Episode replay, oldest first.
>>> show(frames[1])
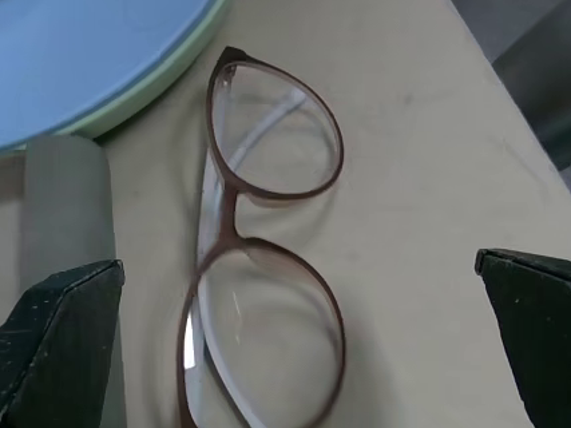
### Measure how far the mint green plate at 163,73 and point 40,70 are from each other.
about 0.06 metres

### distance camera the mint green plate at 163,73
about 0.16 metres

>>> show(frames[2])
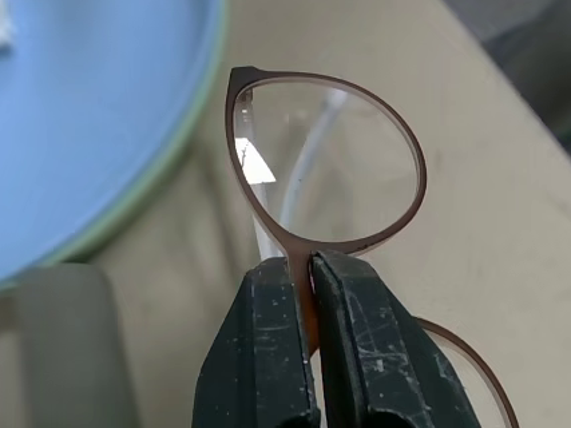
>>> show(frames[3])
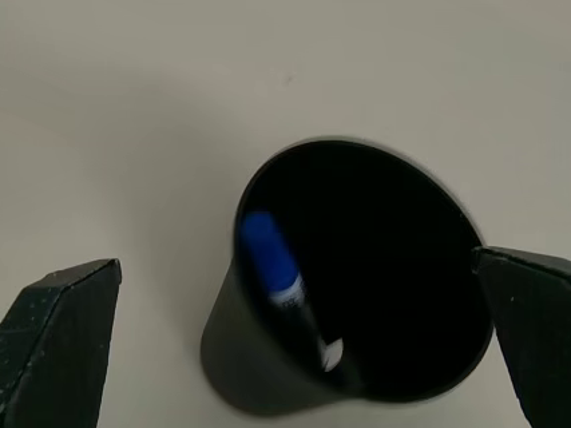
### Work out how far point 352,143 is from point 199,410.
about 0.14 metres

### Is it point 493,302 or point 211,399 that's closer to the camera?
point 493,302

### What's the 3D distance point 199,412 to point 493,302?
about 0.18 metres

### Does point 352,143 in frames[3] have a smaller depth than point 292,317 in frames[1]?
no

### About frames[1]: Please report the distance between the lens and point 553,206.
about 0.16 metres

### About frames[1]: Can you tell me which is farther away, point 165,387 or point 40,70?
point 40,70

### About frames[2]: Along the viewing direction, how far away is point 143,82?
about 0.17 metres

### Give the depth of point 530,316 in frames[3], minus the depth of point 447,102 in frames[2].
-0.07 metres

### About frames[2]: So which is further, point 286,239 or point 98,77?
point 98,77

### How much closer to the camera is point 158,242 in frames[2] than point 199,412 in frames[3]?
0.09 metres

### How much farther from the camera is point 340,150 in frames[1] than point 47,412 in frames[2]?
0.04 metres

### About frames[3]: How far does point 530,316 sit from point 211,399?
about 0.19 metres

